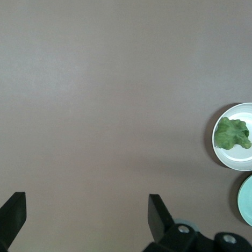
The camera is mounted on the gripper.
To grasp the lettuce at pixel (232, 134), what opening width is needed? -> Somewhere near 9.4 centimeters.
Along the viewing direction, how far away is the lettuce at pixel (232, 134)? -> Around 58.5 centimeters.
